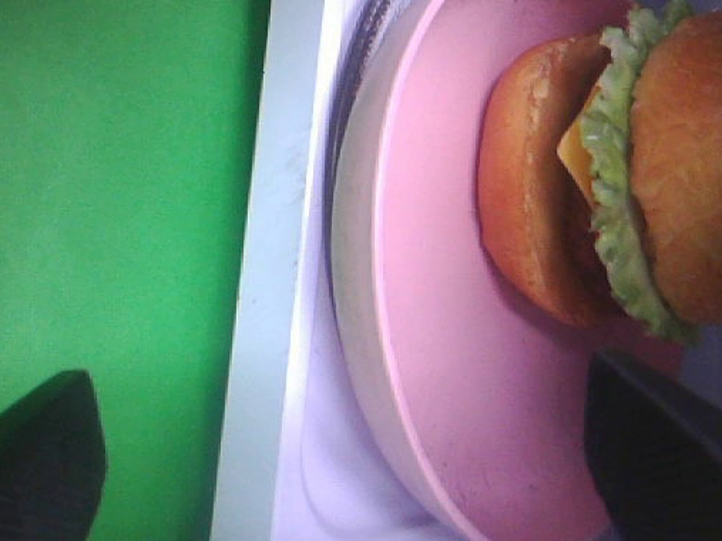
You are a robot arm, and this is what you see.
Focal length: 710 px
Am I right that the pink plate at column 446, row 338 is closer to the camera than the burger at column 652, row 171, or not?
no
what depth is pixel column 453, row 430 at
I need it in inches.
roughly 9.7 in
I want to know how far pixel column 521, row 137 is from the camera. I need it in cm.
roughly 23.7 cm
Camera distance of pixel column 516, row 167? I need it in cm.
roughly 23.7 cm
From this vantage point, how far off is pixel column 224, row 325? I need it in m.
roughly 0.231 m
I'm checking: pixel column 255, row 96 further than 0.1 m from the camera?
yes
